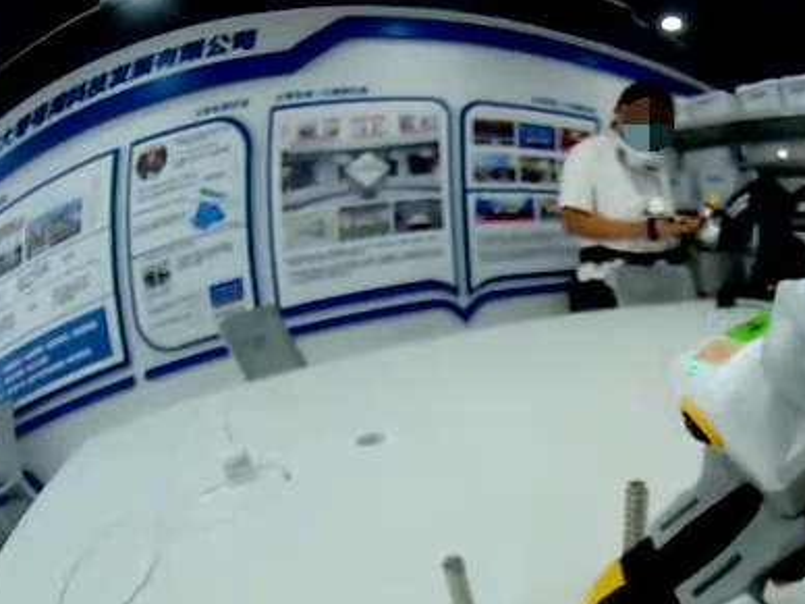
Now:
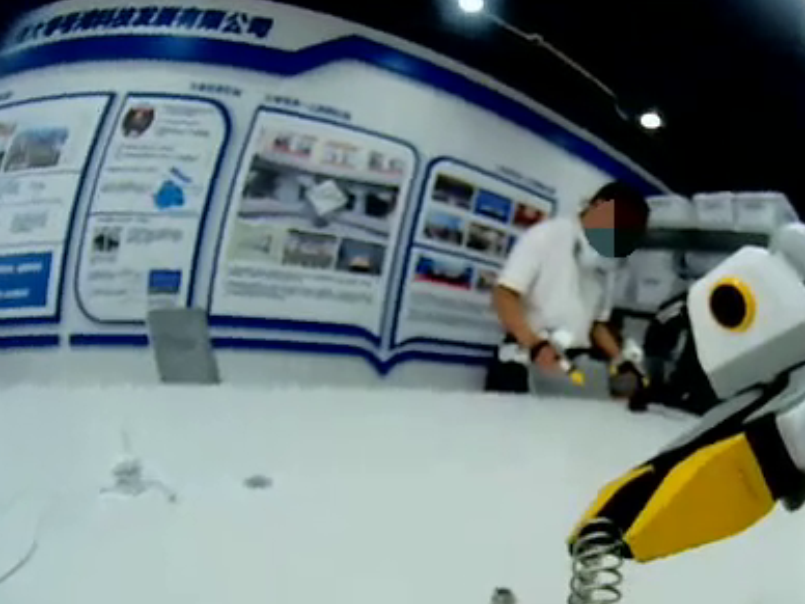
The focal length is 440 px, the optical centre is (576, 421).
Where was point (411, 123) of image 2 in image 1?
[431, 79]
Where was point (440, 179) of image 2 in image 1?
[477, 124]
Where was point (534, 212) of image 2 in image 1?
[579, 134]
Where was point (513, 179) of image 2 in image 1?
[550, 107]
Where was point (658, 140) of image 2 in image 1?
[686, 43]
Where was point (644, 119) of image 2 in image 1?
[664, 23]
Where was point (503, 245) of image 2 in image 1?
[556, 171]
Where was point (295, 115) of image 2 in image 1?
[311, 104]
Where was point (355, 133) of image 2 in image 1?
[378, 104]
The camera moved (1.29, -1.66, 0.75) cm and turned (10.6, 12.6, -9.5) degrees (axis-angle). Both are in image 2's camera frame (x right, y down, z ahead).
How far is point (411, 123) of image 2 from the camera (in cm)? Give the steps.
In image 1: (431, 79)
Lens distortion: too large to triangulate
Depth ≈ 187.1 cm
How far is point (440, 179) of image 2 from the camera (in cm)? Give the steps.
In image 1: (477, 124)
Lens distortion: too large to triangulate
Depth ≈ 212.8 cm
